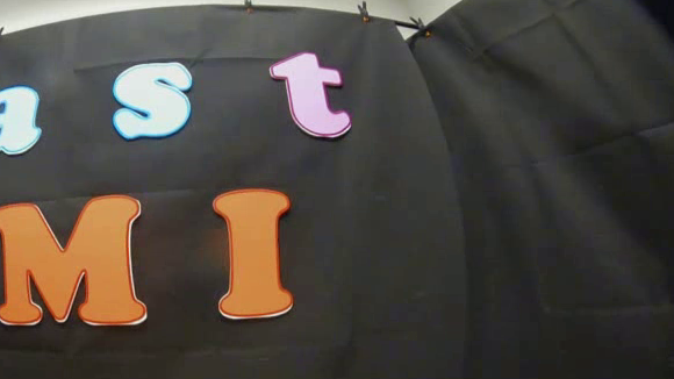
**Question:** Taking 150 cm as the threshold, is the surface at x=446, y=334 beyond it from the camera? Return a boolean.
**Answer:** false

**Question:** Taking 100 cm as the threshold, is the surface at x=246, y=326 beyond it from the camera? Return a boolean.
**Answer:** false

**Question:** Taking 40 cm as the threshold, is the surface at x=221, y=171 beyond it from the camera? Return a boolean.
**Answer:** true

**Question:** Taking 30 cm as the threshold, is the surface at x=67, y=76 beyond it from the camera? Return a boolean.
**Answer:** true

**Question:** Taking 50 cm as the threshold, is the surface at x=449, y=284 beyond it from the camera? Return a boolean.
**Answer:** true

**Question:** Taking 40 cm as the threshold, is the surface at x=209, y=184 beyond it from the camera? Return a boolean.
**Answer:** true

